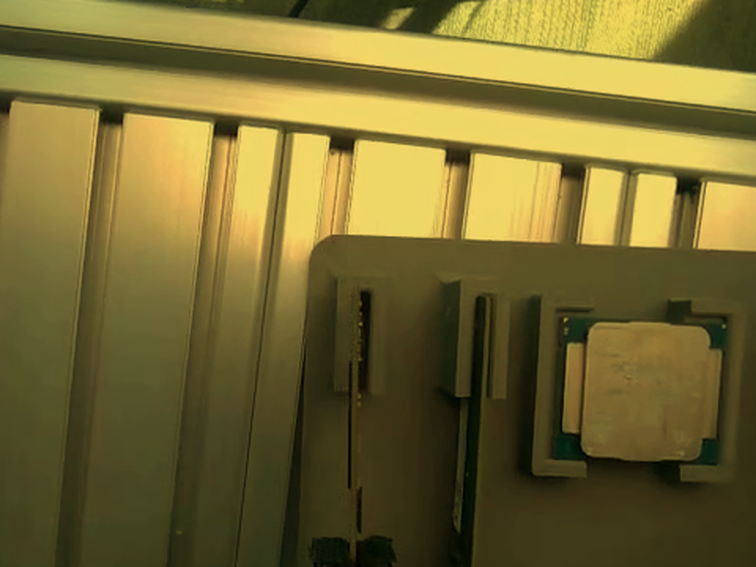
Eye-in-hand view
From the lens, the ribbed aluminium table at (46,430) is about 0.22 m away.
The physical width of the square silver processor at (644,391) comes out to 0.04 m.
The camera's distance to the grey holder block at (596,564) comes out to 0.21 m.
